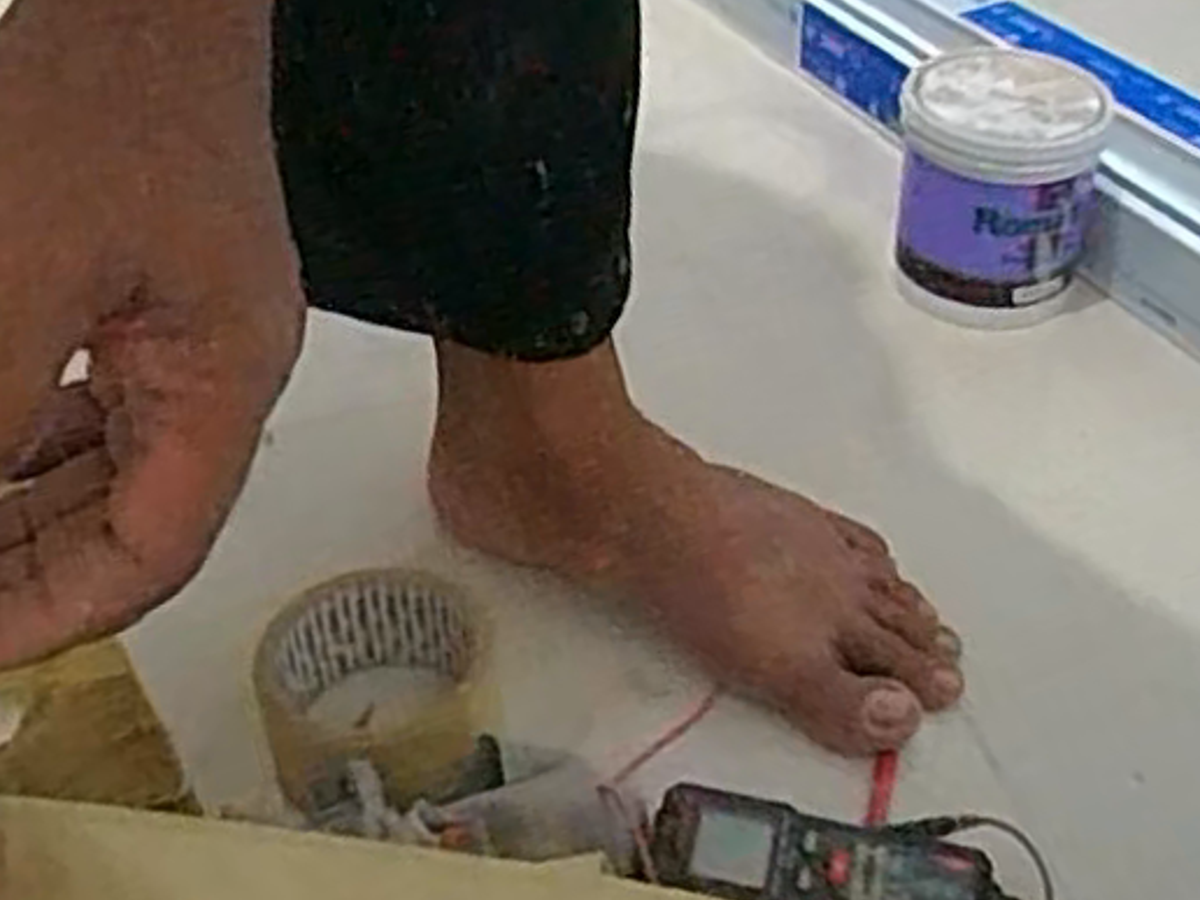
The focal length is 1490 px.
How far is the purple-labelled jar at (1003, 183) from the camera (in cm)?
83.6
